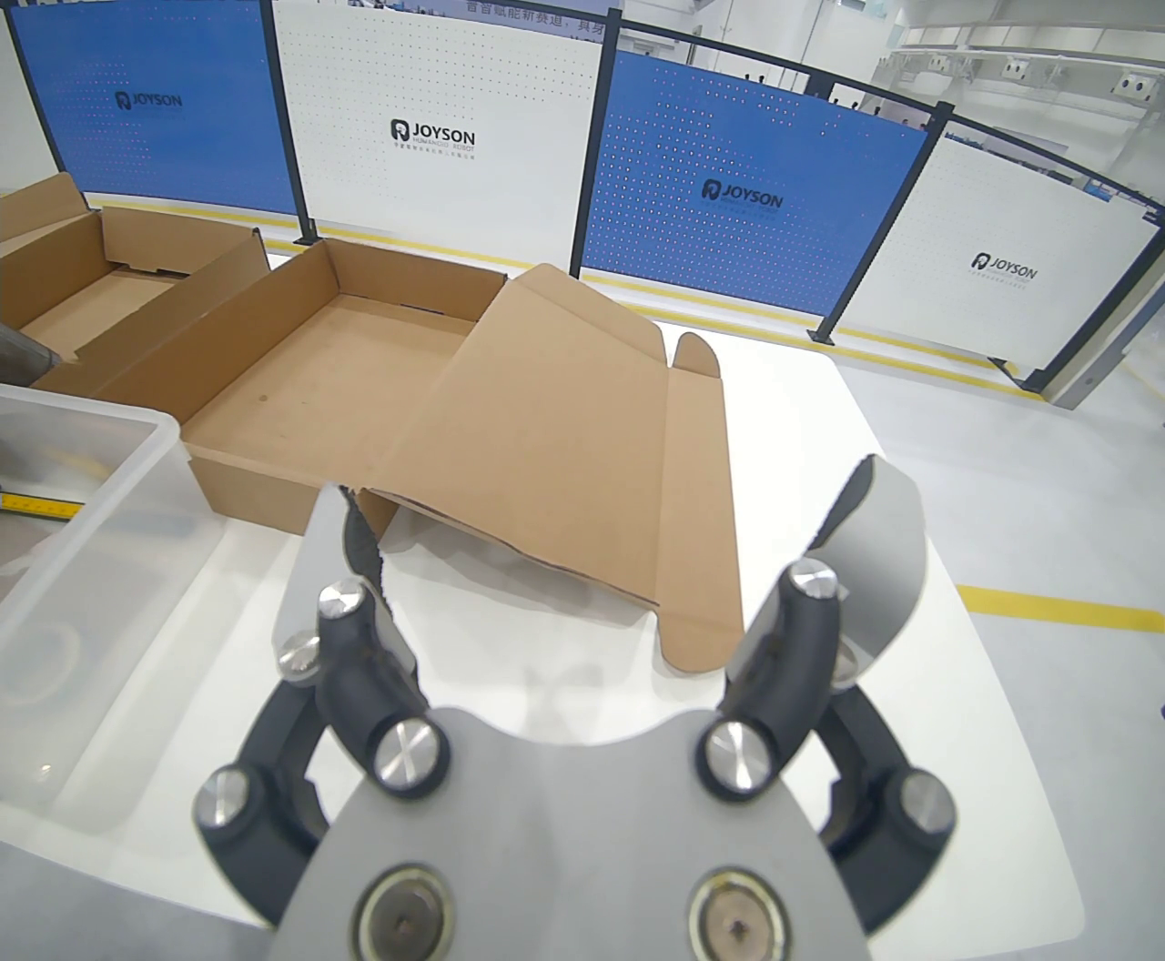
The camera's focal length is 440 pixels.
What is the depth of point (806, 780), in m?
0.246
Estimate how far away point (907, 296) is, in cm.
229.0
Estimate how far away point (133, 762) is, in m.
0.198
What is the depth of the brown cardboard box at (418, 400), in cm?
37.1
